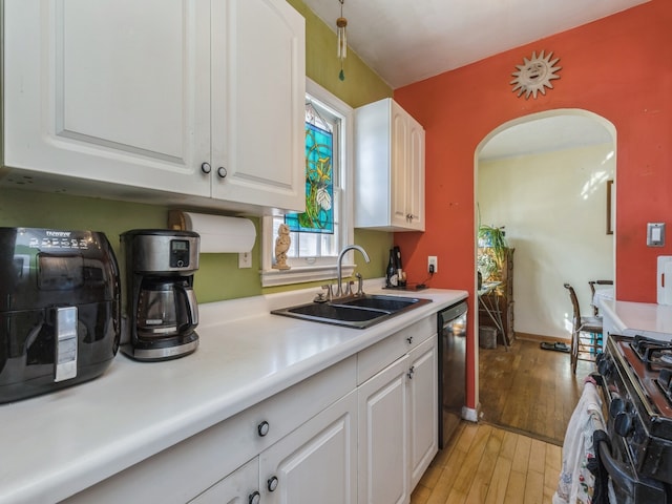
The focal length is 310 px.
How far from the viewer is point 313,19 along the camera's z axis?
1835mm

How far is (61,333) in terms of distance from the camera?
0.62 metres

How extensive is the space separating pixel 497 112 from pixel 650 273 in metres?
1.35

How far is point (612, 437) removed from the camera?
825 millimetres

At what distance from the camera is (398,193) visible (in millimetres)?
2133

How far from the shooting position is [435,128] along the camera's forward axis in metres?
2.48

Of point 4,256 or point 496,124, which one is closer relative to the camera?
point 4,256

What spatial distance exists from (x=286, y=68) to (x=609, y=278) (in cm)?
438

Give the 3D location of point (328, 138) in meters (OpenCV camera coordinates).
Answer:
(-0.05, -0.75, 2.04)

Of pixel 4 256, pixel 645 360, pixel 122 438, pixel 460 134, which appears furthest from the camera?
pixel 460 134

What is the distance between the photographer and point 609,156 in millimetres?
3684

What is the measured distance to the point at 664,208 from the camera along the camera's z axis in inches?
66.8

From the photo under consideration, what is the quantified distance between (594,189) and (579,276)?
107 centimetres

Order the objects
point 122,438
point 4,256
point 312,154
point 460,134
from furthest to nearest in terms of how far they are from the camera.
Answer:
point 460,134 > point 312,154 > point 4,256 > point 122,438

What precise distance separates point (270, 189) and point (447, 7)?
5.20 feet

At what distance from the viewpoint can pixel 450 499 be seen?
1.55m

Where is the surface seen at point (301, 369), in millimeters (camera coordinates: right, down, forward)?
(-87, 299, 796)

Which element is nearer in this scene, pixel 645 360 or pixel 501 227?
pixel 645 360

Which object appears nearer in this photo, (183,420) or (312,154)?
(183,420)

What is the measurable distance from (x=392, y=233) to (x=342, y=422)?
6.28ft

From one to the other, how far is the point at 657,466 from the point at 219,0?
1.63 meters

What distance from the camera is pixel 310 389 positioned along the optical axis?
0.87m

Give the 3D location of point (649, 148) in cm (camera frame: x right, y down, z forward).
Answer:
(174, -58, 174)
